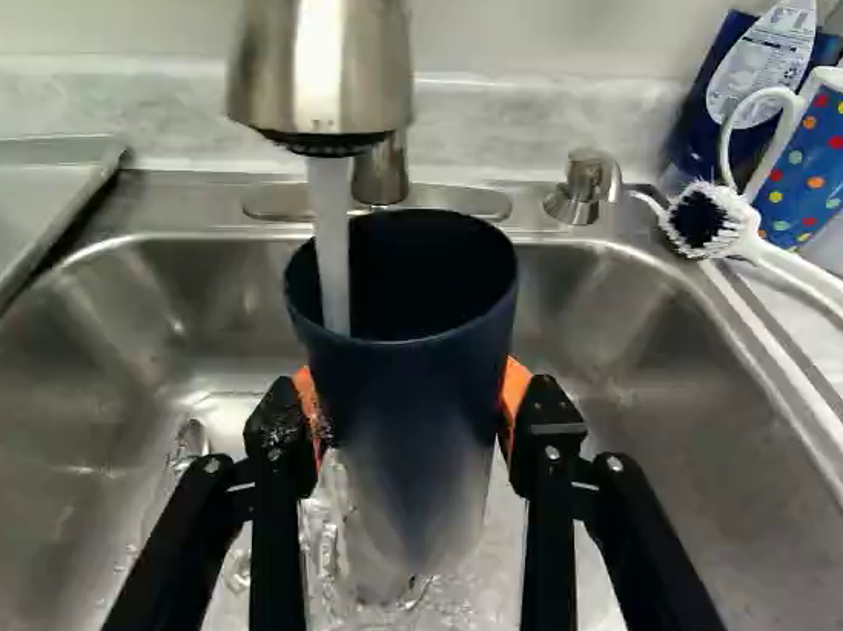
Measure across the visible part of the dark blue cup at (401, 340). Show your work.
Actual size ≈ 16.0 cm
Opposite edges: (401, 211), (401, 567)
Size in the image = 567 − 211 = 356 px
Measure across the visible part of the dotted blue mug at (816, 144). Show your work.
Actual size ≈ 12.3 cm
Opposite edges: (810, 78), (824, 226)
Size in the image = √((824 − 810)² + (226 − 78)²) = 149 px
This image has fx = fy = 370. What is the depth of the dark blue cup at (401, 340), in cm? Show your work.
Depth = focal length × actual size / size in the image = 370 × 16.0 / 356 = 16.6 cm
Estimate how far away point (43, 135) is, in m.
0.369
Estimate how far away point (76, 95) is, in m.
0.348
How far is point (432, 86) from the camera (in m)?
0.365
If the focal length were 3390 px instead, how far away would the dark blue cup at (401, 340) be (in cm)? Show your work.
Depth = focal length × actual size / size in the image = 3390 × 16.0 / 356 = 152.4 cm
